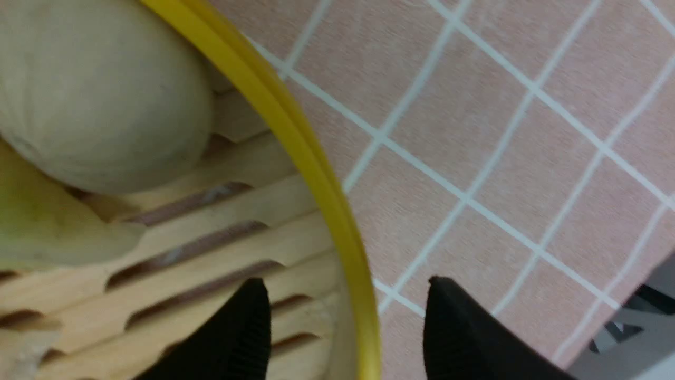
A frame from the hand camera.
**Question:** distance from camera to the spot at pixel (171, 311), in mm?
**Answer:** 151 millimetres, roughly.

**Question:** Any steamer in view? True or false?
**Answer:** true

**Question:** Depth reading at the spot at pixel (530, 235), in mm?
**Answer:** Close to 195 millimetres.

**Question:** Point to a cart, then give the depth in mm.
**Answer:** I can't tell, because I don't see any cart.

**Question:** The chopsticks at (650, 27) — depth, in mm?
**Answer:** I can't spot any chopsticks.

**Question:** Tell me if the slats at (222, 210) is beyond 240 millimetres from the camera. True or false?
**Answer:** false

